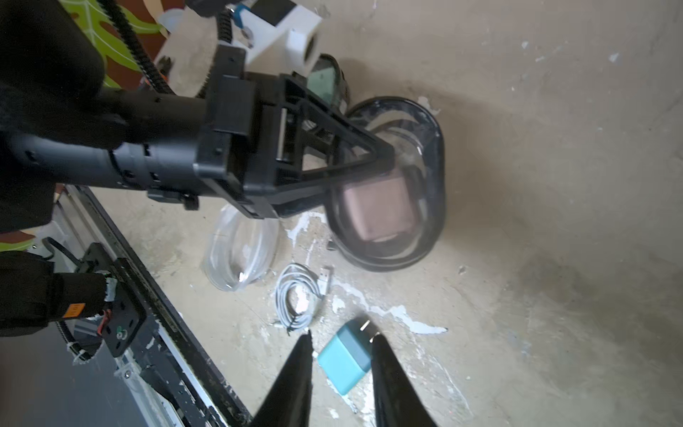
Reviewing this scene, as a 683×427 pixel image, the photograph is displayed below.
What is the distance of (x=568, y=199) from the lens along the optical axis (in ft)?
0.678

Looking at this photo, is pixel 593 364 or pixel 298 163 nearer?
pixel 298 163

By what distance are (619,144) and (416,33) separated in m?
0.227

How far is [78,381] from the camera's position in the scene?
1.230ft

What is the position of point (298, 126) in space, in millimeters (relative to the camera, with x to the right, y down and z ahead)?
(-24, -46, 137)

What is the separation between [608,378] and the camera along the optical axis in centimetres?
17.6

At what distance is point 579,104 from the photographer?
0.219 m

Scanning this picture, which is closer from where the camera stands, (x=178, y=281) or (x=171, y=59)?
(x=178, y=281)

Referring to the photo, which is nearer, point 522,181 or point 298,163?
point 298,163

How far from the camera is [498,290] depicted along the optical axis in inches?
8.31

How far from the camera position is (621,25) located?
0.724 ft

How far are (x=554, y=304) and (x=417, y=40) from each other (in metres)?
0.294

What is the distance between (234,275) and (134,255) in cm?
21.9

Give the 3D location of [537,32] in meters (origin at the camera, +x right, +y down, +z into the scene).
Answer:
(0.203, -0.172, 0.245)

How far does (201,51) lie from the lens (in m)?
0.449

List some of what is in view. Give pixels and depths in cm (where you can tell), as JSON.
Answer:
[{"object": "coiled white cable", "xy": [299, 299]}, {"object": "black-rimmed oval clear pouch", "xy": [424, 156]}, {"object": "small orange tag", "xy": [74, 310], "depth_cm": 33.6}, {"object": "dusty pink square plug block", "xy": [376, 211], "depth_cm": 15.2}, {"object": "teal square plug block", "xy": [346, 364], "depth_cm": 21.8}]

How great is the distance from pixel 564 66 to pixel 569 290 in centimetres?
19.6

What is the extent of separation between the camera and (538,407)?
0.187 meters
